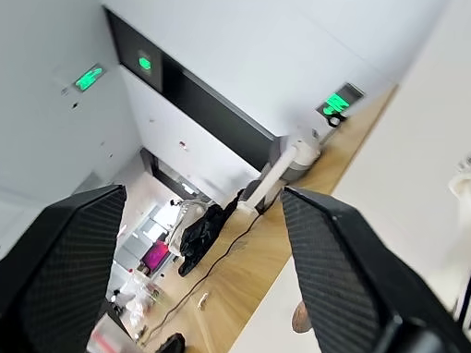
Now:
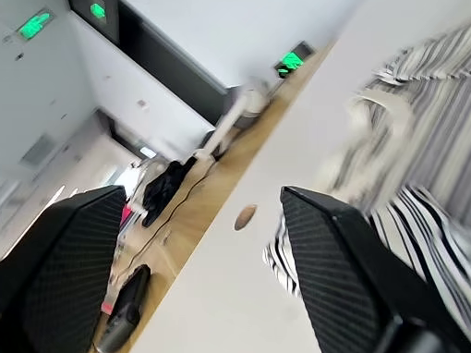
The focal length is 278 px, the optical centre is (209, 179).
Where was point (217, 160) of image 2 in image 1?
[262, 213]
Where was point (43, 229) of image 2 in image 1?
on the gripper
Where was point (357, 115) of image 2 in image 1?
[468, 200]
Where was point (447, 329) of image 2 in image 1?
on the gripper
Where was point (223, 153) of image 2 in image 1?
[269, 207]
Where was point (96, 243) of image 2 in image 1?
on the gripper
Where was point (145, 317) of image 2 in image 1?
out of view
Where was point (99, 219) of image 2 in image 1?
on the gripper
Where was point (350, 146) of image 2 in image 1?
[466, 249]
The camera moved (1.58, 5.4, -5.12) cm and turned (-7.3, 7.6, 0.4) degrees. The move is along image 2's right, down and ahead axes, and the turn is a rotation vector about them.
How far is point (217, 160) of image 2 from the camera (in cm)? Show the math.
Match in image 1: (262, 213)
Lens distortion: small
With the camera's turn undone = (262, 213) rotated by (7.3, -7.6, -0.4) degrees = (224, 177)
Disparity in y = 177 − 160 = 17 px
Pixels from centre = 177 − 179 = -2 px
Depth = (focal length × move down − pixels from centre × move ahead) ÷ disparity = (278 × 5.4 − (-2) × (-5.12)) ÷ 17 = (1501.2 − 10.24) ÷ 17 = 1490.96 ÷ 17 = 87.7 cm
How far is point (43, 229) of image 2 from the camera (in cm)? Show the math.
Match in image 1: it moves with the camera, so can't triangulate
Depth ≈ 6.7 cm
